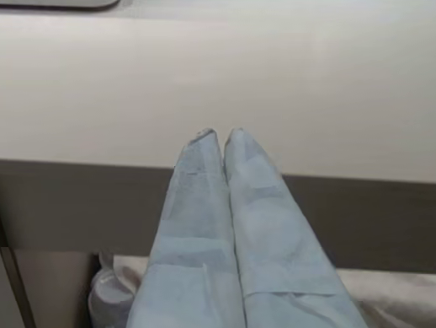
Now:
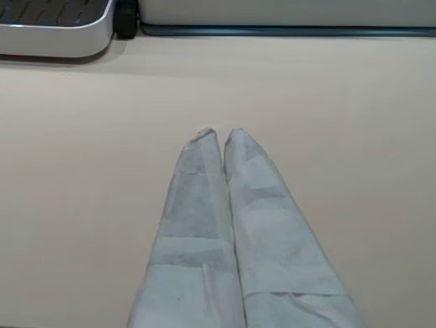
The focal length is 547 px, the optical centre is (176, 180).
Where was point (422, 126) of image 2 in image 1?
[361, 50]
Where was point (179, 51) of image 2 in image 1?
[175, 4]
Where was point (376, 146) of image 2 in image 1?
[324, 61]
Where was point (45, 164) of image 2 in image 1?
[73, 73]
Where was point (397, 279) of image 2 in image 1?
[331, 136]
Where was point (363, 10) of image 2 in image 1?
out of view
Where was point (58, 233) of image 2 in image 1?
[84, 112]
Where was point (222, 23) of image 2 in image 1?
out of view
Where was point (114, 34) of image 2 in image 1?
out of view
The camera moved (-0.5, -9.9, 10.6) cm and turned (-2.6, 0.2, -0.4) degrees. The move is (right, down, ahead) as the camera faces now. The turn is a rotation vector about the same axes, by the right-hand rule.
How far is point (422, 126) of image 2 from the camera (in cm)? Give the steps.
Match in image 1: (361, 50)
Lens distortion: small
Without the rotation = (361, 50) rotated by (2.6, -0.2, 0.4) degrees = (362, 25)
Shift in y = 25 - 126 = -101 px
Pixels from centre = 25 - 180 = -155 px
Depth = (focal length * move down - pixels from centre * move ahead) / shift = (547 * (-9.9) - (-155) * 10.6) / (-101) = (-5415.3 - (-1643)) / (-101) = -3772.3 / (-101) = 37.3 cm
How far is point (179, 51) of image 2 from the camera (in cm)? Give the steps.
Match in image 1: (175, 4)
Lens distortion: small
Without the rotation = (175, 4) rotated by (2.6, -0.2, 0.4) degrees = (174, -24)
Shift in y = -24 - 51 = -75 px
Pixels from centre = -24 - 180 = -204 px
Depth = (focal length * move down - pixels from centre * move ahead) / shift = (547 * (-9.9) - (-204) * 10.6) / (-75) = (-5415.3 - (-2162.4)) / (-75) = -3252.9 / (-75) = 43.4 cm
